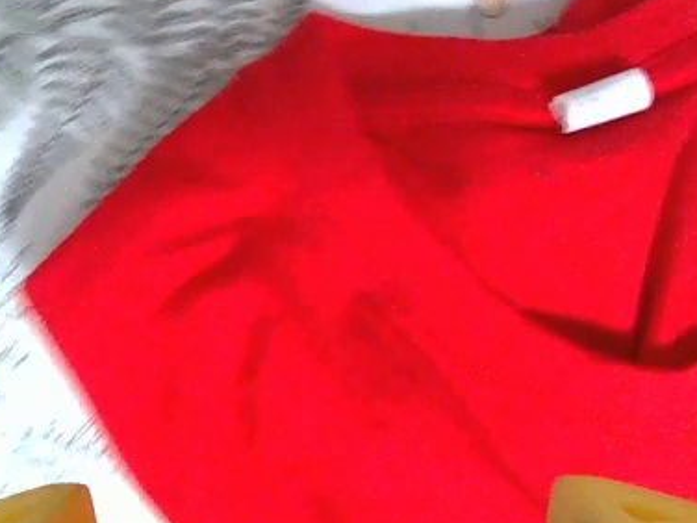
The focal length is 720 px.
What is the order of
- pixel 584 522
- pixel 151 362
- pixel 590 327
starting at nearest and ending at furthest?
pixel 584 522 < pixel 151 362 < pixel 590 327

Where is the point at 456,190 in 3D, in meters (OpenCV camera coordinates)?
(0.028, -0.019, 0.191)

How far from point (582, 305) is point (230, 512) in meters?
0.106

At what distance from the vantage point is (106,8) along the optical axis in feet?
0.601

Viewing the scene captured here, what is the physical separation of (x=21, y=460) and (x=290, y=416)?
0.069 meters

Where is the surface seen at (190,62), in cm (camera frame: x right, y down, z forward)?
(-4.2, -5.3, 19.0)

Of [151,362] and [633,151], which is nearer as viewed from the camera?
[151,362]

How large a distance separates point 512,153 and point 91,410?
12.5 centimetres

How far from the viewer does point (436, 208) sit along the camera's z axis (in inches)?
7.50

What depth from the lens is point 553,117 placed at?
19.4cm

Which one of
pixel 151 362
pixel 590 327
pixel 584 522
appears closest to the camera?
pixel 584 522

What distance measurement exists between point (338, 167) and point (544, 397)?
0.080 metres

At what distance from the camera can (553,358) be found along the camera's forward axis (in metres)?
0.190

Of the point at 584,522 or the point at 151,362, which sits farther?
the point at 151,362

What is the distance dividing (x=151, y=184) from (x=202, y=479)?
74 mm

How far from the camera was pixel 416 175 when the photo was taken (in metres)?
0.190

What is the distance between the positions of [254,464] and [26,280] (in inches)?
2.79

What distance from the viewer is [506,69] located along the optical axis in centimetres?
19.7

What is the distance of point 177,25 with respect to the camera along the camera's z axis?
18.9 centimetres

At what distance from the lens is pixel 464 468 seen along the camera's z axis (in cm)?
18.5

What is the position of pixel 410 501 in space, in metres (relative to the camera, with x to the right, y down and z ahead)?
(0.015, 0.060, 0.182)

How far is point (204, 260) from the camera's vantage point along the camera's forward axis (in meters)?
0.179
